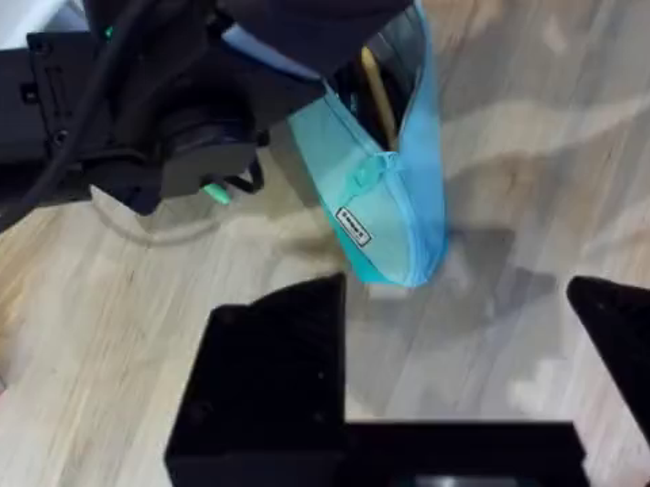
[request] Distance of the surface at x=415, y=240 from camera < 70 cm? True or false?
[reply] true
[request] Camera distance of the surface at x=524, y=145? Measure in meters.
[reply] Estimated at 0.391 m.
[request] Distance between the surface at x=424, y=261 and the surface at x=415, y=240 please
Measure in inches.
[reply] 0.9 in
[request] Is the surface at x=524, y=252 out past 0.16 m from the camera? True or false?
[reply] true
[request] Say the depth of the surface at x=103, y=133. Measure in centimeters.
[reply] 23.8 cm.
